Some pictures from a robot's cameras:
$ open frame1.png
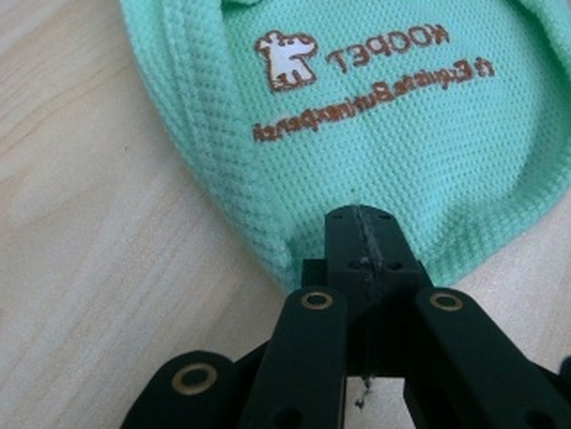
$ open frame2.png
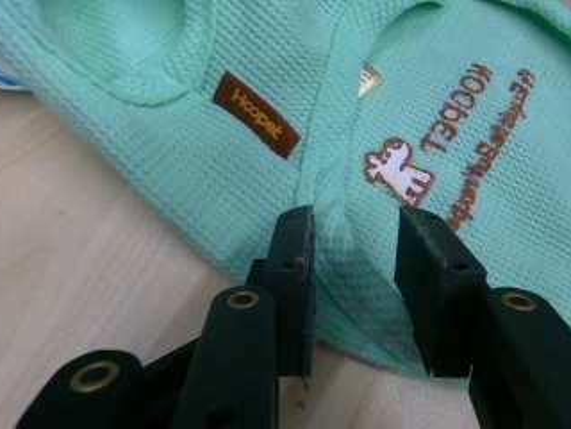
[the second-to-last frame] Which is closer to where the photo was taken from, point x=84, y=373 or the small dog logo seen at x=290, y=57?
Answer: point x=84, y=373
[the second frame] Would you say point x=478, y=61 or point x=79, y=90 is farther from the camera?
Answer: point x=478, y=61
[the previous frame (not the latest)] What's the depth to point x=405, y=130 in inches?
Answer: 4.6
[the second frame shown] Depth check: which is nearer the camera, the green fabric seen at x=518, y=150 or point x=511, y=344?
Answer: point x=511, y=344
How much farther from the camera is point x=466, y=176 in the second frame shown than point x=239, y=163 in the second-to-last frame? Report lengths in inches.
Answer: 0.9
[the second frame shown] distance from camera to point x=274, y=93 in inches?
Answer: 4.5
